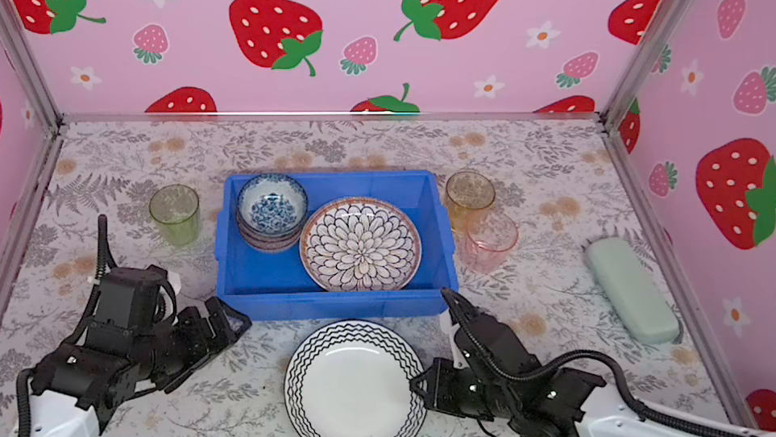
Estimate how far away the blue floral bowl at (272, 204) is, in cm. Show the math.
True size: about 11.4 cm
Opposite edges: (238, 204), (306, 204)
Size in pixels = 306 - 238 = 68 px
Focal length: about 590 px
Depth = focal length * true size / size in pixels = 590 * 11.4 / 68 = 98.9 cm
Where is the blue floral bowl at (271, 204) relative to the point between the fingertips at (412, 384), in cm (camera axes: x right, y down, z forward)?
-21.2, -25.5, 15.0
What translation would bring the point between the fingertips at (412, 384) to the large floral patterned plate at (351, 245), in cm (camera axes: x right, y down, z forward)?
-7.4, -18.3, 16.9
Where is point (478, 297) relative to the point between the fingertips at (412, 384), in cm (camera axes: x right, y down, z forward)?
13.3, -10.2, 12.3
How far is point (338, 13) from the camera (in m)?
1.089
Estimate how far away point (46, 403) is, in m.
0.537
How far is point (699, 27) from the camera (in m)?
1.011
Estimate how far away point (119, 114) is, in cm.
127.2
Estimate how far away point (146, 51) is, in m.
1.160
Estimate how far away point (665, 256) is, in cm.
108.3
